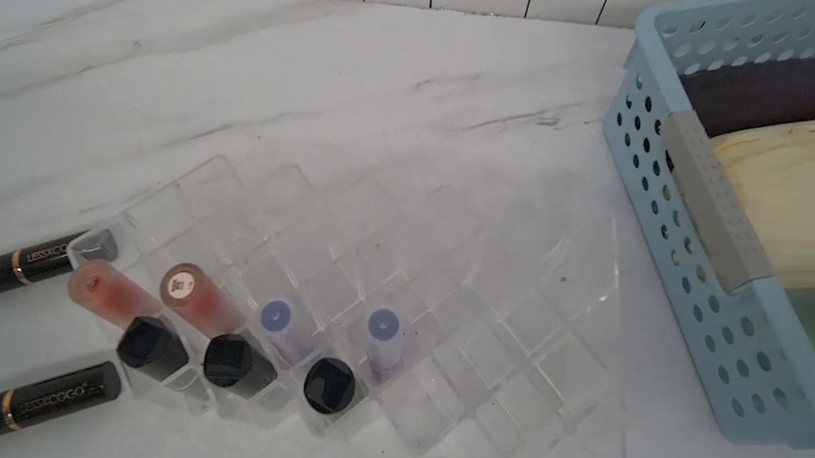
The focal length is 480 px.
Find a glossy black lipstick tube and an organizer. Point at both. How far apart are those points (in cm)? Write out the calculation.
Glossy black lipstick tube: at (16, 408), depth ≈ 24.7 cm
Organizer: at (515, 375), depth ≈ 26.3 cm
Difference across the image ≈ 26.2 cm
Depth difference = 26.3 − 24.7 = 1.6 cm
Total distance = √(difference across the image² + depth difference²) = √(26.2² + 1.6²) = 26.2 cm
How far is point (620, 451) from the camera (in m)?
0.246
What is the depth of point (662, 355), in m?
0.265
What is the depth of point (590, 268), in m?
0.287
